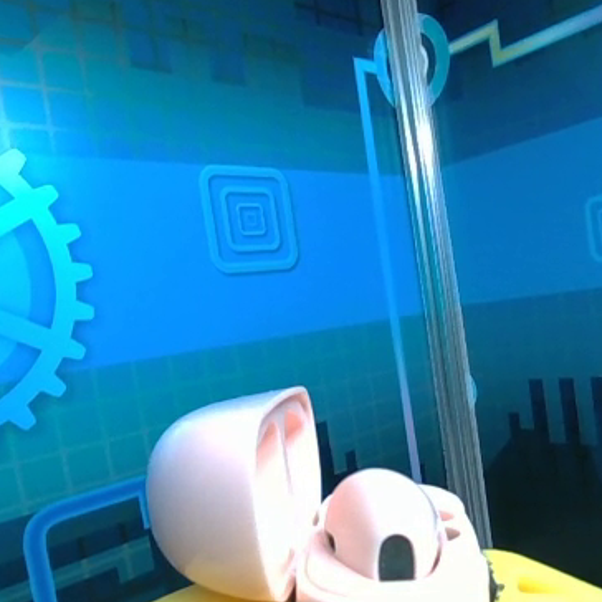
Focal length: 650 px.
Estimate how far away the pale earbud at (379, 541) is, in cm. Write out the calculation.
Physical size ≈ 1.2 cm
Opposite edges: (369, 578), (398, 475)
Size in the image = √((398 - 369)² + (578 - 475)²) = 107 px
Depth = focal length × physical size / size in the image = 650 × 1.2 / 107 = 7.3 cm
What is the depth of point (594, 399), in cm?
78.1
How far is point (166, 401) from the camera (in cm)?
62.7
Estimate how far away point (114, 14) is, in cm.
60.9
